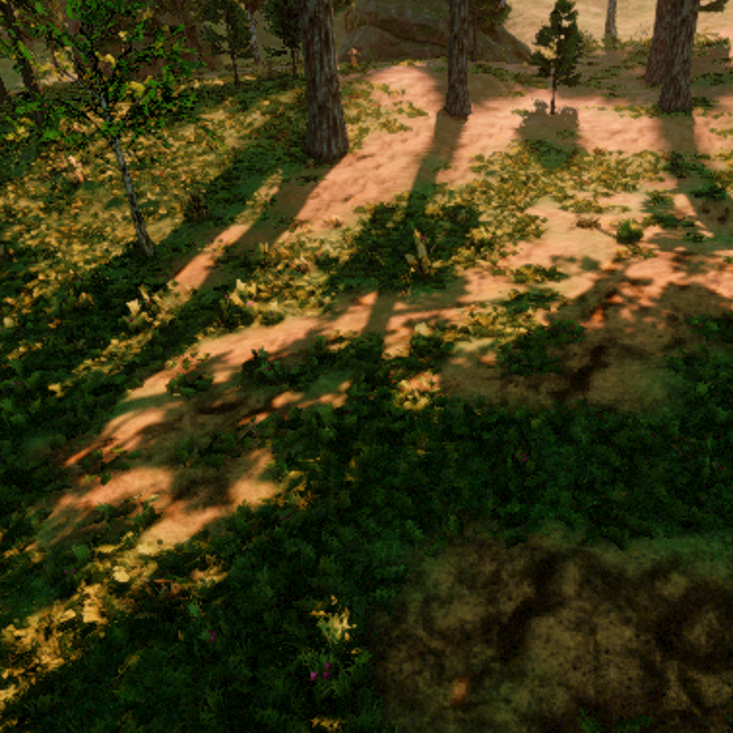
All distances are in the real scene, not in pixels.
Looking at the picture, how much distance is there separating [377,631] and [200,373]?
5941 mm

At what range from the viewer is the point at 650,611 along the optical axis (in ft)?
17.2

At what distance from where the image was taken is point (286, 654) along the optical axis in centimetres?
525

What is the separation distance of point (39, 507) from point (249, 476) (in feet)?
8.42

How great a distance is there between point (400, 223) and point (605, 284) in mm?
5351

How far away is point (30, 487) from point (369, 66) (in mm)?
23374

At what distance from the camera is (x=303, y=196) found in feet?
52.3

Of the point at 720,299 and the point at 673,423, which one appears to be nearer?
the point at 673,423

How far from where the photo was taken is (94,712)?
5.19 meters

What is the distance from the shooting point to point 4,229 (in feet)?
48.5

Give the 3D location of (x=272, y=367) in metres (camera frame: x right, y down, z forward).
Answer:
(-1.49, 0.02, 10.01)

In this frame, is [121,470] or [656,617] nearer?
[656,617]

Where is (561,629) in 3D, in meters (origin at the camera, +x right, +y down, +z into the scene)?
(1.66, 2.23, 5.21)

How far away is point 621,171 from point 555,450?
44.6 ft

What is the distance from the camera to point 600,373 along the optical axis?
8.51 m

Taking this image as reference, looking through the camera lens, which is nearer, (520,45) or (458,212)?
(458,212)

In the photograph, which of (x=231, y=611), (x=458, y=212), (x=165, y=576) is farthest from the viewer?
(x=458, y=212)

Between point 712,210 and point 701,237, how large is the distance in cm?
289

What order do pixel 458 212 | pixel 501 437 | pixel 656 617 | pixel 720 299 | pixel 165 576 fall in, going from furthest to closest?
pixel 458 212 → pixel 720 299 → pixel 501 437 → pixel 165 576 → pixel 656 617

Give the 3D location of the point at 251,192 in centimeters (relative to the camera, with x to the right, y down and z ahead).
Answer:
(-295, -448, 1616)

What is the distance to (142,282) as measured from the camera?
42.6 feet

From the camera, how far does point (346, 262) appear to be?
43.3 ft

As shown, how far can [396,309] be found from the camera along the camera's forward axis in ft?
37.2
